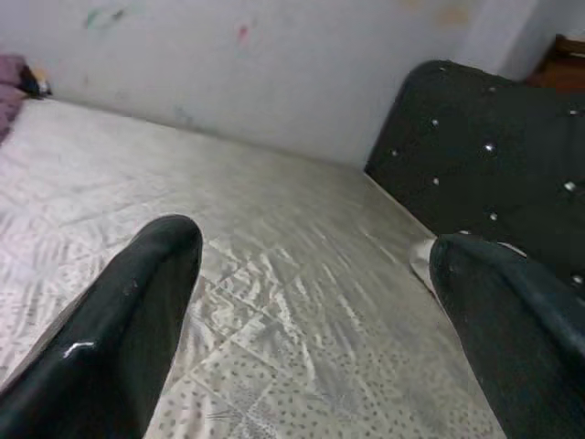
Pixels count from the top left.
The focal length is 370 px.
Quick one: depth of the spot at column 493, row 143? Roughly is fine.
1112 mm
closest to cam between the spot at column 230, row 246 and the spot at column 521, row 274?
the spot at column 521, row 274
Which has more distance from the camera: the spot at column 20, row 115 or the spot at column 528, row 304?
the spot at column 20, row 115
Is the spot at column 32, row 40 nearer the camera than the spot at column 276, row 262, or is it the reverse?
the spot at column 276, row 262
How much distance lies between the spot at column 20, row 115 and the spot at column 493, row 143, point to point? Roughly is fine.
1307 mm
